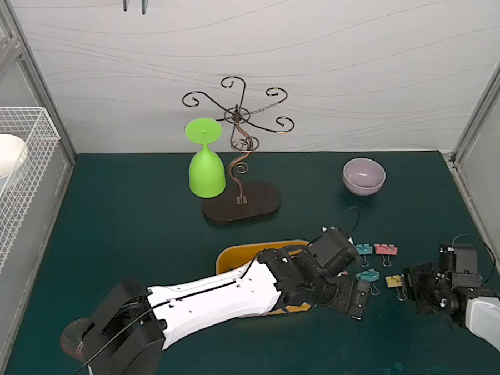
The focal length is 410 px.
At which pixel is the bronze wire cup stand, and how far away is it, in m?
(242, 200), 1.109 m
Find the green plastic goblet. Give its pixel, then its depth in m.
(207, 176), 0.885 m
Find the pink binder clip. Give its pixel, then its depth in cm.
(386, 251), 100.7 cm
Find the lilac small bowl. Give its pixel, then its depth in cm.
(363, 176), 116.6 cm
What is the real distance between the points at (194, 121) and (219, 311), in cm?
44.1
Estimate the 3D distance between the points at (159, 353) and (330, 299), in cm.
35.9
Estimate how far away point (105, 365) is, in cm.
46.5
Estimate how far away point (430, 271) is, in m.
0.841
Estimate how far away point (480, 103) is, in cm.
112.5
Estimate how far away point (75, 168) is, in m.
1.222
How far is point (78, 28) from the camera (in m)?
0.954
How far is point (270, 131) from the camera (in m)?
0.834
